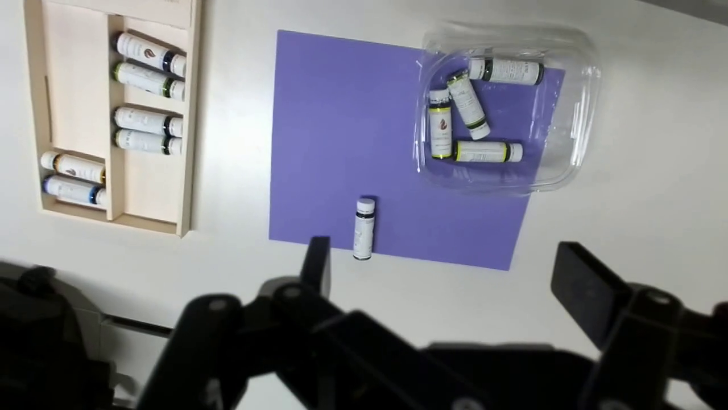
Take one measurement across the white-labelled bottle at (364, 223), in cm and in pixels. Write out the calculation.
Real size ~ 8.5 cm
Endpoints: (362, 260), (366, 197)
Apparent size = sqrt((366 - 362)**2 + (260 - 197)**2) = 63 px
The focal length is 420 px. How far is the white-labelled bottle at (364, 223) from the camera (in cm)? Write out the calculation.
Depth = focal length * real size / apparent size = 420 * 8.5 / 63 = 56.7 cm
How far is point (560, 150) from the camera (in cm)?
51.2
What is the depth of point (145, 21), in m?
0.461
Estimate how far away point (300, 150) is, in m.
0.514
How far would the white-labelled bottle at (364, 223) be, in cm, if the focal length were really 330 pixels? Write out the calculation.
Depth = focal length * real size / apparent size = 330 * 8.5 / 63 = 44.5 cm
